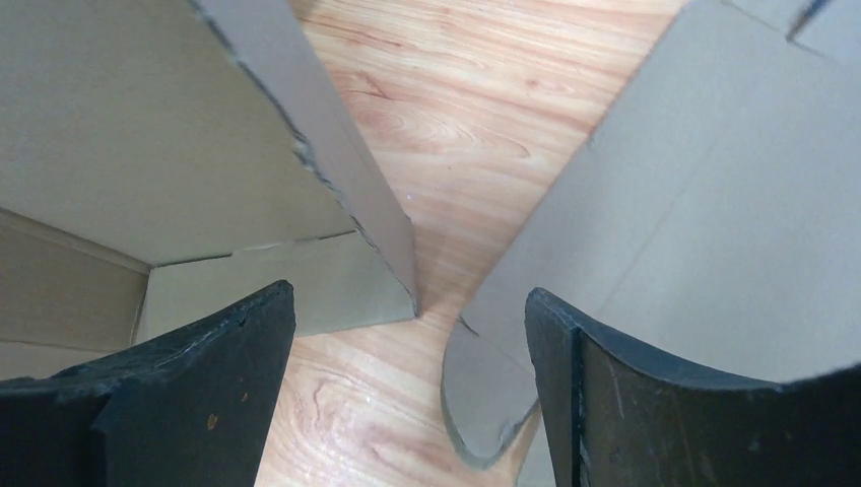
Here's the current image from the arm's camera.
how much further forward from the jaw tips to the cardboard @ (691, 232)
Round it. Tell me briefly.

7 cm ahead.

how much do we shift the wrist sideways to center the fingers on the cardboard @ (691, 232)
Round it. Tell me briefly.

Something like 15 cm right.

